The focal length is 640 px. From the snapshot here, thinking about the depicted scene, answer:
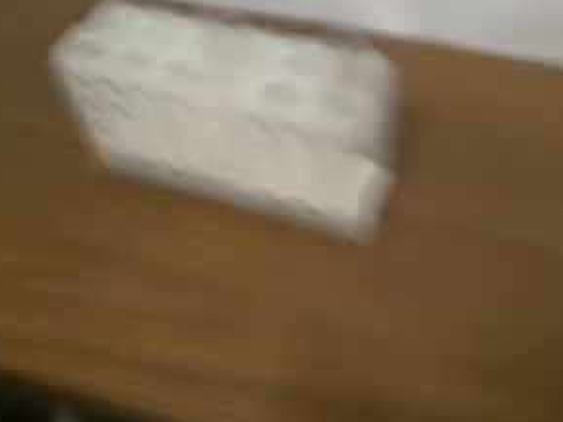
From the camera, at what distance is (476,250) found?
354 mm

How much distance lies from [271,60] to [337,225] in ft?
0.34

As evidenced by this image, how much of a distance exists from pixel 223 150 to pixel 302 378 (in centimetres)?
13.0

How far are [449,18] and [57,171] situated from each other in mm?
291

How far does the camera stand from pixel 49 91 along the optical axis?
472mm

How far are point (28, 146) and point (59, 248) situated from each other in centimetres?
9.8

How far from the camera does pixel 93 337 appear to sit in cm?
34.3

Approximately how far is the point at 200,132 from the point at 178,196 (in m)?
0.06

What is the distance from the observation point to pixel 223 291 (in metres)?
0.35

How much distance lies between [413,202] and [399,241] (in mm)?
30

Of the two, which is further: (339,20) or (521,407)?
(339,20)

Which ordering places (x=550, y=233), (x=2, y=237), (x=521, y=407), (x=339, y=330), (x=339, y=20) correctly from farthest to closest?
(x=339, y=20) > (x=2, y=237) > (x=550, y=233) > (x=339, y=330) > (x=521, y=407)

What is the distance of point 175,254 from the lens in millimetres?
371

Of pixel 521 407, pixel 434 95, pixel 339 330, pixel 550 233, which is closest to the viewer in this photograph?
pixel 521 407

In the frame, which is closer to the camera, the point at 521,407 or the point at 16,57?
the point at 521,407

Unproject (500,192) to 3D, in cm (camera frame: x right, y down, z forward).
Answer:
(13.1, -1.1, 37.6)

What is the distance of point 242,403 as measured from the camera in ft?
1.03

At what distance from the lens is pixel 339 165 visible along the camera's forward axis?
329 mm

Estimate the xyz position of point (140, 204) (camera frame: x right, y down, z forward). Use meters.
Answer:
(-0.088, -0.005, 0.398)

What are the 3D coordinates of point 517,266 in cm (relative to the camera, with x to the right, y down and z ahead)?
(12.9, 3.0, 34.5)

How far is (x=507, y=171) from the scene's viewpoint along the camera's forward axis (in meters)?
0.39

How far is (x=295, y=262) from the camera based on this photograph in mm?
361

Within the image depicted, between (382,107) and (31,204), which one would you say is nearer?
(382,107)
